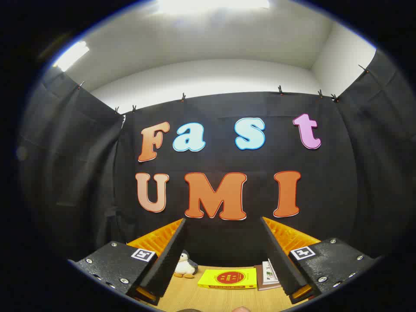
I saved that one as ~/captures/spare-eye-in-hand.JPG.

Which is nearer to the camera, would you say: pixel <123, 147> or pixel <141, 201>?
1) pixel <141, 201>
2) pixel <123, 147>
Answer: 1)
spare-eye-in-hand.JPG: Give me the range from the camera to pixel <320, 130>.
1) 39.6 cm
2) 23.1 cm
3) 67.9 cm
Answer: 3)
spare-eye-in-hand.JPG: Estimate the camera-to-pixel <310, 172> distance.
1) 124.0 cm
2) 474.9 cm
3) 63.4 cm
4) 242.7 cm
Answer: 3)
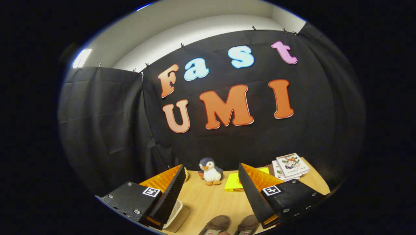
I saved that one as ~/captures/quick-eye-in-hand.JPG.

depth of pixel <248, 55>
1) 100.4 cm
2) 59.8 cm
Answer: 2)
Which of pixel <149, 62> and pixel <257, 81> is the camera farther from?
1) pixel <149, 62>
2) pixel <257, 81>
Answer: 1)
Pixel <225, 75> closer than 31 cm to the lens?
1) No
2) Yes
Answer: 1)
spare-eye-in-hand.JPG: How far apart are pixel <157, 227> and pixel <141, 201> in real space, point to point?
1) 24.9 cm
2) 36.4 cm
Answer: 1)
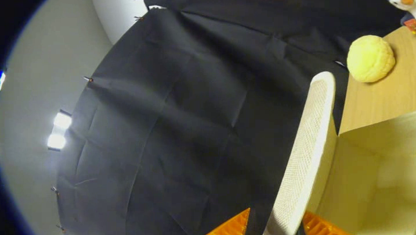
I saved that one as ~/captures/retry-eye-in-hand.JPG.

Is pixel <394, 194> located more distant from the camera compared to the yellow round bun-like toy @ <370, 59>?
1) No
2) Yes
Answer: 1)
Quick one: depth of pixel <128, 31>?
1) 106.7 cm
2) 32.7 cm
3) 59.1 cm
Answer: 1)
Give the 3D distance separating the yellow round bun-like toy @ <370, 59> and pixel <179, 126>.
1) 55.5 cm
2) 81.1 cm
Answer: 2)
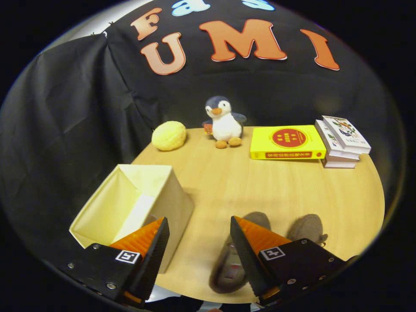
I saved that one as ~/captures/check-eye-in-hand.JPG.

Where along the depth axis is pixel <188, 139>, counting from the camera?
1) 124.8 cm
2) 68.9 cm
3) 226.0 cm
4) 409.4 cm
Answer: 2)
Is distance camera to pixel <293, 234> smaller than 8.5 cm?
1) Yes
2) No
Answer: 2)
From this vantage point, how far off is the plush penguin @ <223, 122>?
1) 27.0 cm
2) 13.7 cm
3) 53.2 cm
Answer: 3)
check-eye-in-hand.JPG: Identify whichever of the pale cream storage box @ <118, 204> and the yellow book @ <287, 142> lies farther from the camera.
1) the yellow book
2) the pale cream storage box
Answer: 1)
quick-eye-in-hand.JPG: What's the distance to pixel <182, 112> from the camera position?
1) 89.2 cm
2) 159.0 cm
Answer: 1)
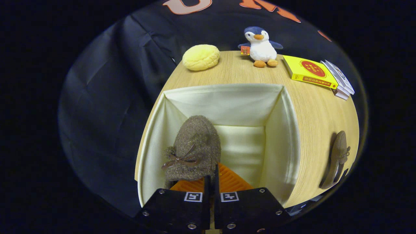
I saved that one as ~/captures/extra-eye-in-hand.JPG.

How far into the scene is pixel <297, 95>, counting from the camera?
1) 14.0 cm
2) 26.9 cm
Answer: 2)
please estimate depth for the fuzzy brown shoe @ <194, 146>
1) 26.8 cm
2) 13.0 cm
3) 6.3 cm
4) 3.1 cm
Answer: 2)
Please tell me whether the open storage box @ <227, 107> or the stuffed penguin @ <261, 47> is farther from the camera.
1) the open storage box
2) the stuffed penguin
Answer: 2)
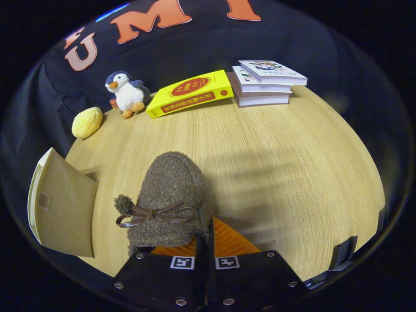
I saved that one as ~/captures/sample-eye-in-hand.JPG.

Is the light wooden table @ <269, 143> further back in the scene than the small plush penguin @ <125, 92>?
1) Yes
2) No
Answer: 2)
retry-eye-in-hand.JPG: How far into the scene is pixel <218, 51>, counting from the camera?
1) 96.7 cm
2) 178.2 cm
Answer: 1)
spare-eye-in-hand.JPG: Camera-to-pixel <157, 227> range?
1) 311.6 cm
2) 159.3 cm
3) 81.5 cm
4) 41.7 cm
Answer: 3)
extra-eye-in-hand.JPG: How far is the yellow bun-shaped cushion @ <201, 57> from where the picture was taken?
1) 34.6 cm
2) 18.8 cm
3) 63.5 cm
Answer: 1)
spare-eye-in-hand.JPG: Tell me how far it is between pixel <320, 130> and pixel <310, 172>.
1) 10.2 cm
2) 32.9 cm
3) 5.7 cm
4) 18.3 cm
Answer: 2)
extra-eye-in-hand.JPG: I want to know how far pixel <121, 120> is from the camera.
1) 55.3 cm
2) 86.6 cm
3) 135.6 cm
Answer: 1)
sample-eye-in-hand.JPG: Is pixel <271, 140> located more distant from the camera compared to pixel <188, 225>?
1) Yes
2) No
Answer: 1)
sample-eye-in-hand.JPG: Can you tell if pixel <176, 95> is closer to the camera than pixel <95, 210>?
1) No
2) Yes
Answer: 1)
